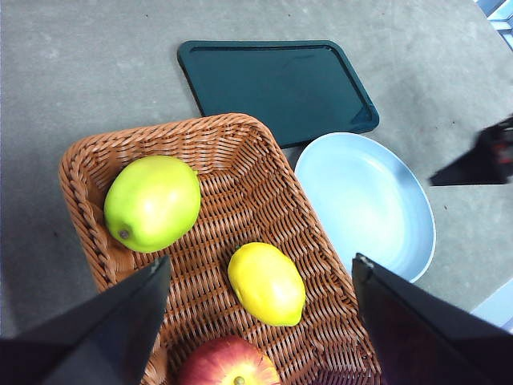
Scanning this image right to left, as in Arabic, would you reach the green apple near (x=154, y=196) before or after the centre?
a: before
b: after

b: after

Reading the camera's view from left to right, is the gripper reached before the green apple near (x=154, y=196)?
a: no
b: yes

a: no

